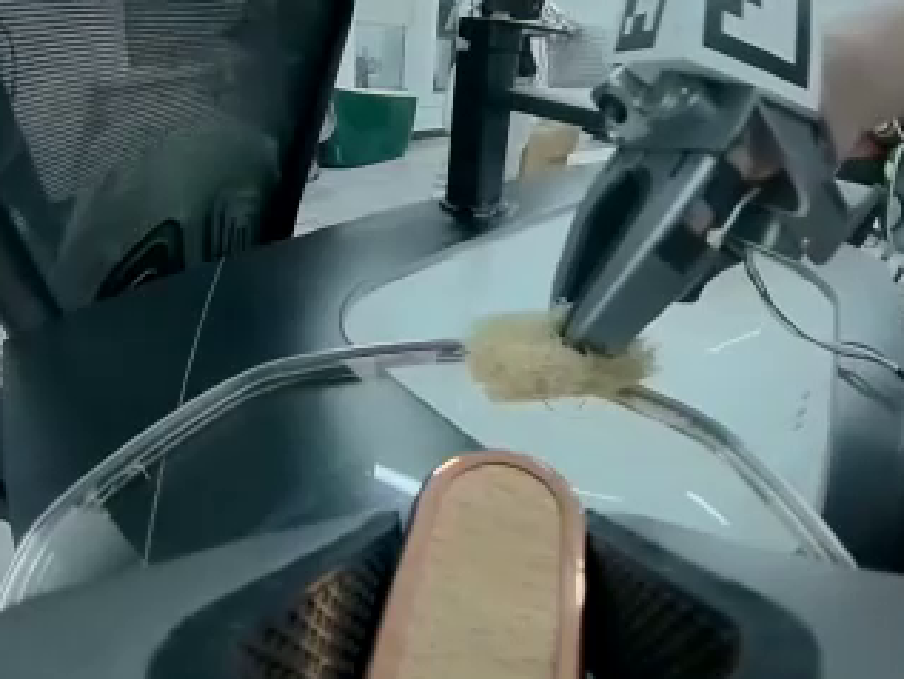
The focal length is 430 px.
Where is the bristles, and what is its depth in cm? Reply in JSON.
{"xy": [546, 358], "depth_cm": 18.3}
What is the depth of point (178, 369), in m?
0.203
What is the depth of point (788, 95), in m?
0.131
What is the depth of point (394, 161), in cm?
363.3
